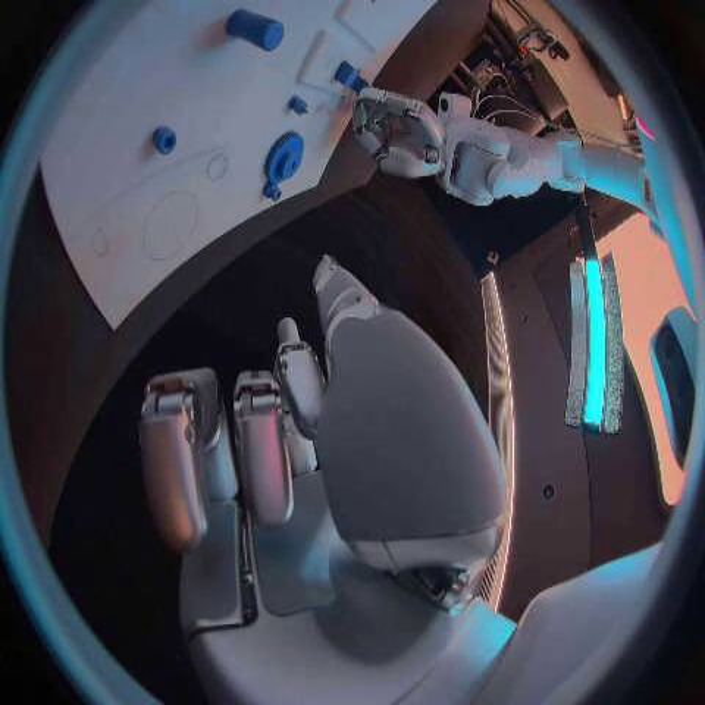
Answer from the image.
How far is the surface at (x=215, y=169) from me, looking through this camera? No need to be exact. about 5 inches
